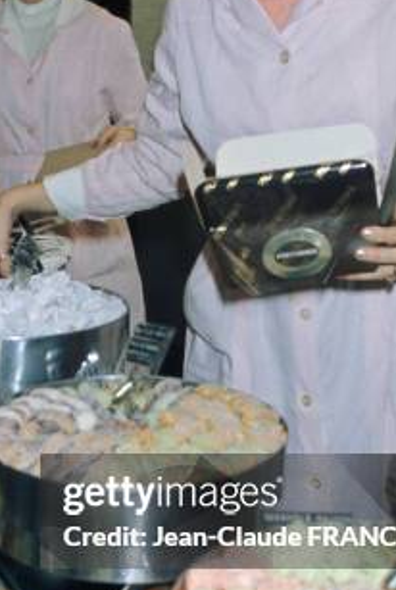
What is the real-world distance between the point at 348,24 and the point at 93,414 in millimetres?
941

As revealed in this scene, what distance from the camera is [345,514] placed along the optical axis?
1.41 meters

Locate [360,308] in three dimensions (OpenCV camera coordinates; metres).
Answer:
(0.30, 0.03, 2.17)

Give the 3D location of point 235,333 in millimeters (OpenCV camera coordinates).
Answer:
(73, 75, 2279)

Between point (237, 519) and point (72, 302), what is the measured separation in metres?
0.81

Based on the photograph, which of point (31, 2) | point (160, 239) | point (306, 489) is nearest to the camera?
point (306, 489)

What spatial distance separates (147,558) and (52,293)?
837mm

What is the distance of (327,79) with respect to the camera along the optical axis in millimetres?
2121

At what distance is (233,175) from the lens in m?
1.49

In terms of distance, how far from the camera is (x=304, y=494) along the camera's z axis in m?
1.87

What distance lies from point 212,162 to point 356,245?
2.47 feet

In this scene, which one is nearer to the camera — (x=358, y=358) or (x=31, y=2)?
(x=358, y=358)

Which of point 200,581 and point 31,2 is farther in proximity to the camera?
point 31,2

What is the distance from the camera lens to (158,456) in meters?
1.42

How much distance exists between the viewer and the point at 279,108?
7.07 feet

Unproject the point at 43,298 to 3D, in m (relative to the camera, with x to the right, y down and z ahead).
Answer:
(-0.27, 0.01, 2.04)

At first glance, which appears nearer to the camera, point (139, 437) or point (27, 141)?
point (139, 437)

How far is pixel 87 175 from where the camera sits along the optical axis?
2327mm

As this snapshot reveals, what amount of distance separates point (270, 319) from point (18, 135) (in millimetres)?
1959

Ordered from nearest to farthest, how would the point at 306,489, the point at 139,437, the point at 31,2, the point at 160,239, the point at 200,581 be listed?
the point at 200,581, the point at 139,437, the point at 306,489, the point at 31,2, the point at 160,239

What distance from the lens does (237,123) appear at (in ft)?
7.27

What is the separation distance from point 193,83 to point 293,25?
0.24 metres

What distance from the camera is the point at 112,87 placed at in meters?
3.98
